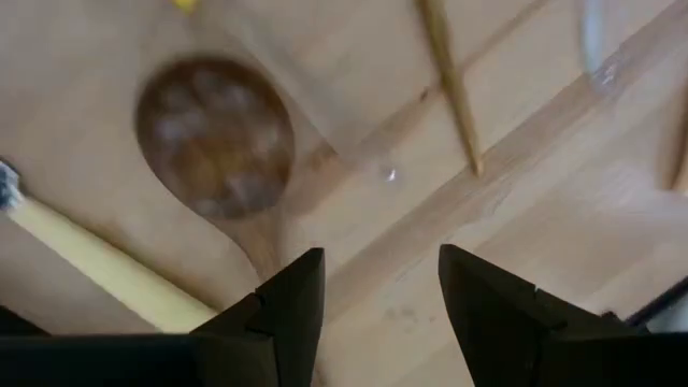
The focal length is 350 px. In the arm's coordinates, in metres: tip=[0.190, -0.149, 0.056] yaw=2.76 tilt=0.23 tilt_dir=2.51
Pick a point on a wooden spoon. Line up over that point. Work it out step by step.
Wooden spoon: at (213, 125)
Where the gripper would land: (339, 186)
Offset right in the image ~ -0.054 m
Offset up in the image ~ 0.031 m
Image right, in the arm's axes = (cos(yaw), sin(yaw)) = (cos(2.76), sin(2.76)) = (-0.928, 0.372)
Image up, in the arm's axes = (-sin(yaw), cos(yaw)) = (-0.372, -0.928)
Move = offset right * image right + offset up * image up = -0.054 * (-0.928, 0.372) + 0.031 * (-0.372, -0.928) = (0.039, -0.049) m
Target = tip + move = (0.190, -0.149) + (0.039, -0.049) = (0.229, -0.198) m
Distance to move = sqrt(0.039**2 + (-0.049)**2) = 0.063 m
Lined up to begin with (within 0.02 m)? 0.063 >= 0.02, so no
